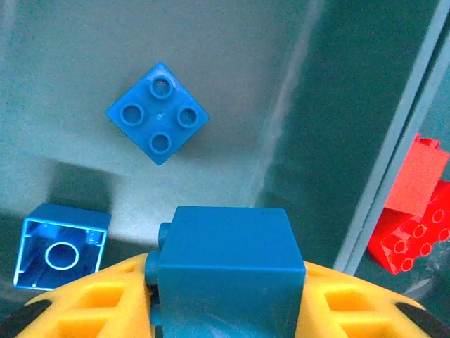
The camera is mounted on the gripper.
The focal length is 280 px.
Where is the blue lego near (x=158, y=114) relative to the blue brick near (x=227, y=271) in the image, left or right?
Answer: left
To reach where the blue lego near (x=158, y=114) sits, must the blue brick near (x=227, y=271) move closer to the camera or farther from the camera?
Answer: farther
is the blue lego near (x=158, y=114) down or up from the blue brick near (x=227, y=271) in the photo? one word answer
Answer: up
Considering the gripper fingers open to 7 centimeters, is the blue lego near (x=158, y=114) narrow enough to fit between them? True or false?
Answer: true
